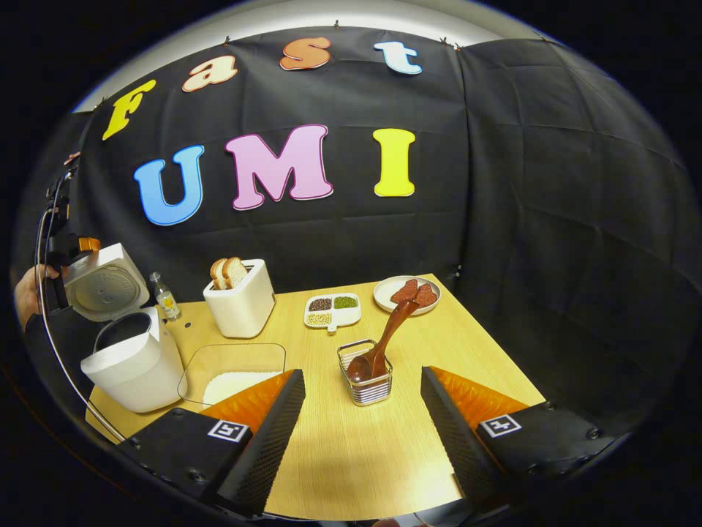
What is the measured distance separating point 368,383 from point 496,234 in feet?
2.621

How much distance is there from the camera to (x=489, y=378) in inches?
14.30

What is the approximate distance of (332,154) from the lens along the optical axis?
74.3 cm

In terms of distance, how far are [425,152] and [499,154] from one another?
300 millimetres

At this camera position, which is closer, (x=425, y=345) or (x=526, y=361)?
(x=425, y=345)

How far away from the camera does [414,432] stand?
11.13 inches

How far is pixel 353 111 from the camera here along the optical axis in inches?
26.99

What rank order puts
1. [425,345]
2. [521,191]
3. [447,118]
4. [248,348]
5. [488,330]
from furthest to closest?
1. [488,330]
2. [447,118]
3. [521,191]
4. [425,345]
5. [248,348]

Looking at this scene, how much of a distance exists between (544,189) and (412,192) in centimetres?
50.6

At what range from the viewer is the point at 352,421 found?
0.322 metres

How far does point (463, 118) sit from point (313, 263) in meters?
0.955

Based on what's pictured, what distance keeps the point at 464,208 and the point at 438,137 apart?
0.365m

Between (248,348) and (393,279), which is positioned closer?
(248,348)

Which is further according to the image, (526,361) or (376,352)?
(526,361)

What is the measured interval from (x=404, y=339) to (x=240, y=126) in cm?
93.8

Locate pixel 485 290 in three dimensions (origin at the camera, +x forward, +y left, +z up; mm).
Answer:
(887, -577, -131)

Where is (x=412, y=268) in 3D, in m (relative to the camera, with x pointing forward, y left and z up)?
(0.970, -0.261, -0.026)

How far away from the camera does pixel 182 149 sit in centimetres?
61.1

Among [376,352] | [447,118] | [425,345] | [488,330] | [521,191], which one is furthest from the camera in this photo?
[488,330]

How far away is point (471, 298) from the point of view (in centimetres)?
96.7

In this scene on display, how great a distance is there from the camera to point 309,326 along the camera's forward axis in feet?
1.971

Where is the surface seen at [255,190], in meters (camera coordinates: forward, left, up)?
(0.751, 0.340, 0.294)

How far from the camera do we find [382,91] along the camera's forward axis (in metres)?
0.661
